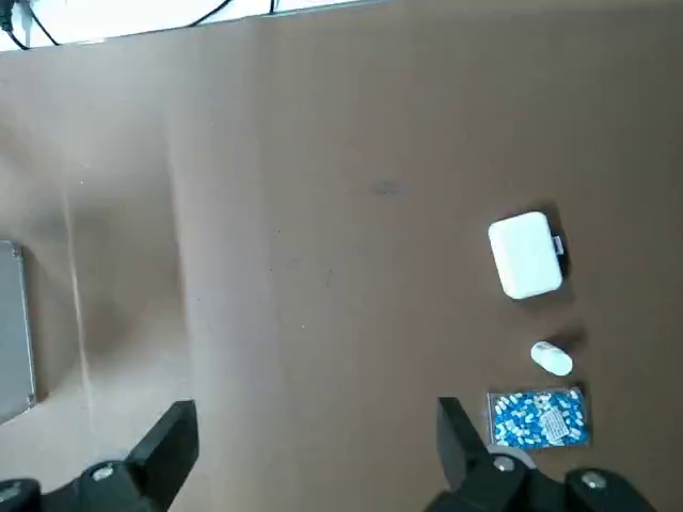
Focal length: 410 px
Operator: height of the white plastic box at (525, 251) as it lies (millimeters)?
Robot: 33
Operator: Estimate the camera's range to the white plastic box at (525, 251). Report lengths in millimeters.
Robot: 547
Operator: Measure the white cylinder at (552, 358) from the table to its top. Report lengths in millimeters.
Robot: 60
